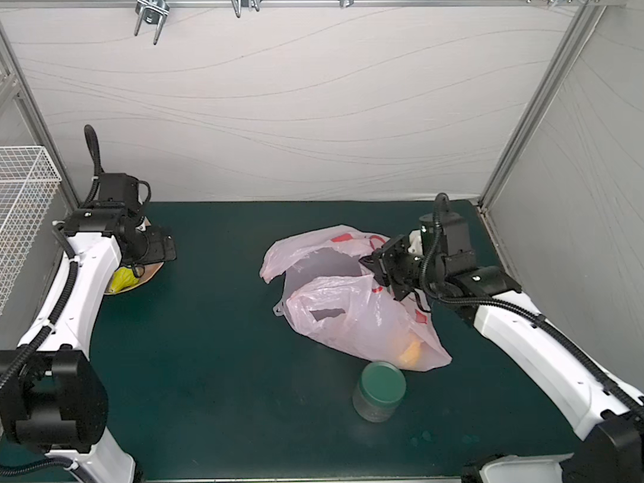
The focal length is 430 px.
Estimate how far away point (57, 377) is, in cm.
44.0
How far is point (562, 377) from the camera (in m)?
0.470
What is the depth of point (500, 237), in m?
1.236
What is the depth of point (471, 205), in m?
1.268
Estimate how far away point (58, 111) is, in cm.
104.2
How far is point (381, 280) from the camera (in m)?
0.756
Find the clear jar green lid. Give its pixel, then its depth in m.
(376, 400), 0.777 m
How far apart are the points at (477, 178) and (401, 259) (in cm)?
65.2
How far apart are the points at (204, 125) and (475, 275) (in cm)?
74.0
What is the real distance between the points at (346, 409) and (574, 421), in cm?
46.0
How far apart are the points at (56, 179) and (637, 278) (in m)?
1.080
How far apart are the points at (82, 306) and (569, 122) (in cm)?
104.3
